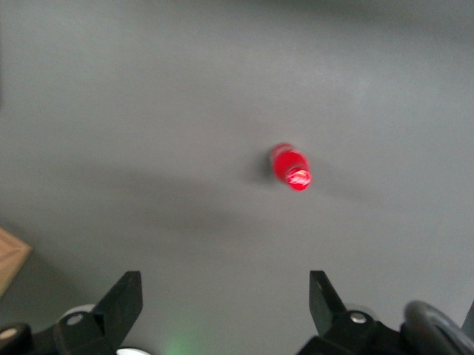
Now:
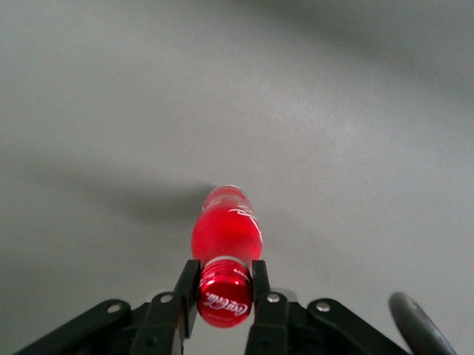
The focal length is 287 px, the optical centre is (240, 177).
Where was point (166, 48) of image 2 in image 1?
[215, 48]
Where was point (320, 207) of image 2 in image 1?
[348, 147]
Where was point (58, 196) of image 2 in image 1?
[157, 169]
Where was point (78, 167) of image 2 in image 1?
[167, 146]
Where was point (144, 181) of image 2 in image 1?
[215, 149]
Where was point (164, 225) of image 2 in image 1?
[234, 178]
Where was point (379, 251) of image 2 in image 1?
[400, 174]
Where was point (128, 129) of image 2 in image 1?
[198, 113]
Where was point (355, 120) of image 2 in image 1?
[367, 75]
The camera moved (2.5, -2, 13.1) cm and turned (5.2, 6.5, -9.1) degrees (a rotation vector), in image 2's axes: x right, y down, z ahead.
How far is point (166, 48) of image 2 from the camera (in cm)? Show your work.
Match in image 1: (215, 48)
Lens distortion: small
Corrected for the turn = (215, 48) rotated by (-5.2, -6.5, 9.1) degrees = (202, 72)
Shift in x = 202 − 166 = 36 px
Pixels from centre = 202 − 240 = -38 px
Depth = (focal length × move right − pixels from centre × move ahead) ÷ shift = (287 × 2.5 − (-38) × 13.1) ÷ 36 = (717.5 − (-497.8)) ÷ 36 = 1215.3 ÷ 36 = 33.8 cm
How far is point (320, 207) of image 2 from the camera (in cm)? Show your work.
Match in image 1: (348, 147)
Lens distortion: small
Corrected for the turn = (348, 147) rotated by (-5.2, -6.5, 9.1) degrees = (313, 188)
Shift in y = 188 − 207 = -19 px
Pixels from centre = 188 − 177 = 11 px
Depth = (focal length × move down − pixels from centre × move ahead) ÷ shift = (287 × (-2) − 11 × 13.1) ÷ (-19) = (-574 − 144.1) ÷ (-19) = -718.1 ÷ (-19) = 37.8 cm
